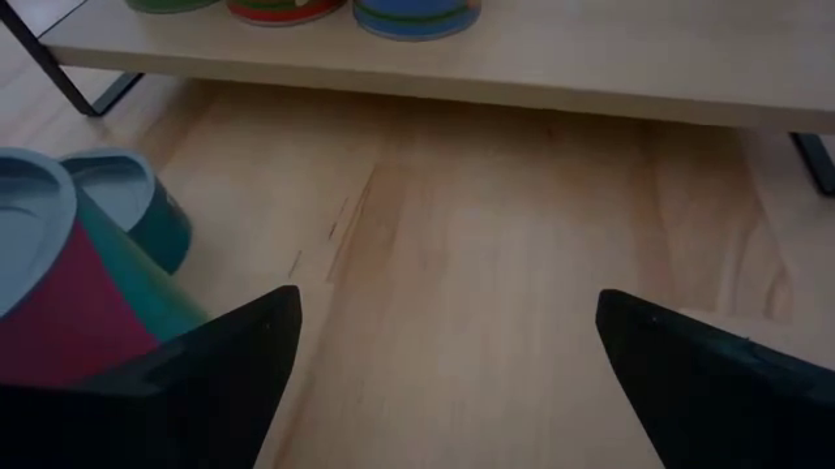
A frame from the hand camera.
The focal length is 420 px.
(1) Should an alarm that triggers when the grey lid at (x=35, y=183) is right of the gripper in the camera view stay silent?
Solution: yes
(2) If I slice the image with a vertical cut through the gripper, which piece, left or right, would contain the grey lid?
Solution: left
